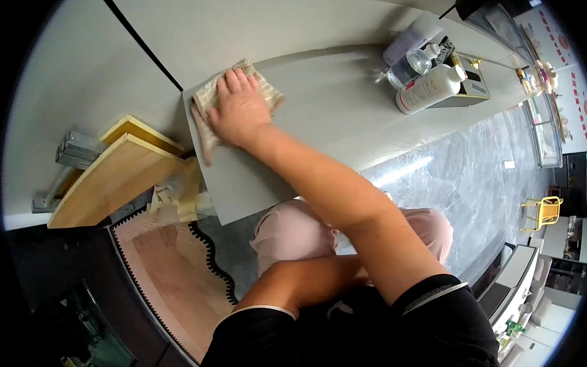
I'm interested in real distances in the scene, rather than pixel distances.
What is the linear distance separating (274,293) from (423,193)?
38.23 inches

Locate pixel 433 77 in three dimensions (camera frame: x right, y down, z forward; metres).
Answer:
(0.242, -0.188, 0.244)

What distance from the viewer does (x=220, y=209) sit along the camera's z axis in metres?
0.34

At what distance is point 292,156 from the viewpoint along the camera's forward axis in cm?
27.5

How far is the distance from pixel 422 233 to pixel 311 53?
458 mm

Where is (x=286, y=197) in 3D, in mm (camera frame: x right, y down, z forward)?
(-13, 24, 337)

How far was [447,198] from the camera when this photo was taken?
0.92 meters

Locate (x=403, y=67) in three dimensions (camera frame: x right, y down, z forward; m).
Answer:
(0.251, -0.270, 0.345)

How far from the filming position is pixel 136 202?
0.69 metres

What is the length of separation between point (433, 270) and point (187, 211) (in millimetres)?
744

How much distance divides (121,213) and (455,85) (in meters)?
1.21

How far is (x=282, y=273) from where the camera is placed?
0.824 feet

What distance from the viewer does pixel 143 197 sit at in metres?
0.69

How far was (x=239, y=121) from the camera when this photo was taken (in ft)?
0.93

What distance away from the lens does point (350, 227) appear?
0.27m

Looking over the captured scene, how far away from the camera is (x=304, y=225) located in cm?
29.6
